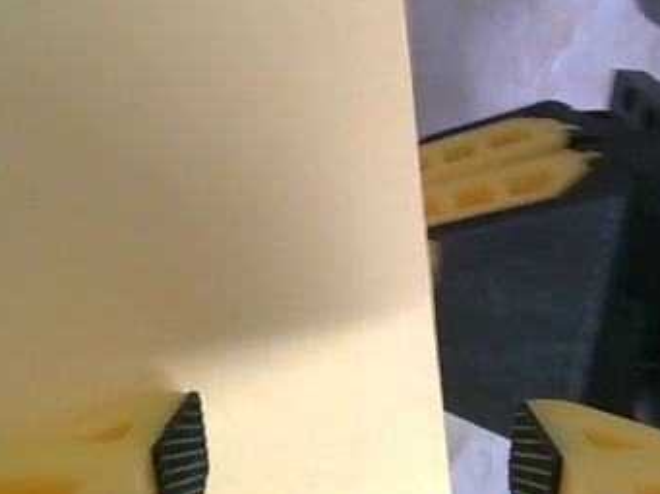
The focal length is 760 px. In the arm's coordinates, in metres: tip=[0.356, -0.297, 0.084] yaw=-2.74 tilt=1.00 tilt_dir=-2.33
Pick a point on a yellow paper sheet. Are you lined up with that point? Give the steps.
Yellow paper sheet: pixel (80, 105)
Spot straight below the gripper: (272, 404)
Gap right in the picture ≈ -0.021 m
Gap up in the picture ≈ 0.040 m
Picture right, in the arm's axes = (cos(yaw), sin(yaw)) = (cos(-2.74), sin(-2.74)) = (-0.920, -0.391)
Picture up, in the arm's axes = (-sin(yaw), cos(yaw)) = (0.391, -0.920)
Move = gap right * picture right + gap up * picture up = -0.021 * (-0.920, -0.391) + 0.040 * (0.391, -0.920) = (0.035, -0.029) m
Target = tip + move = (0.356, -0.297) + (0.035, -0.029) = (0.391, -0.326) m
Length of the move = sqrt(0.035^2 + (-0.029)^2) = 0.045 m
Lined up (within 0.02 m)? 0.045 >= 0.02, so no
